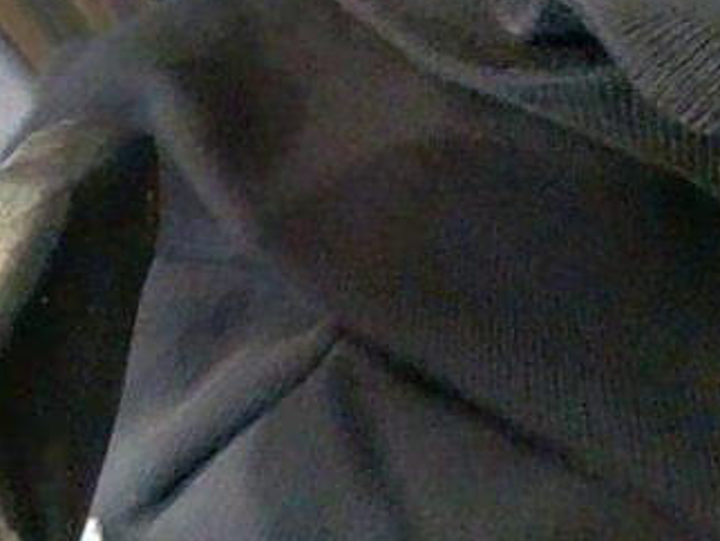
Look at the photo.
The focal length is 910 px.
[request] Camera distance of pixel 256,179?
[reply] Close to 118 millimeters.
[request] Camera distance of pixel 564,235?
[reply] Close to 111 millimeters.
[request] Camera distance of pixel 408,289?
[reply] Close to 110 millimeters.
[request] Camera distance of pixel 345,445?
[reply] Close to 103 millimeters.
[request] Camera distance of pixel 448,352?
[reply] Close to 105 millimeters.
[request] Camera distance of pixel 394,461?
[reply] Close to 101 millimeters.
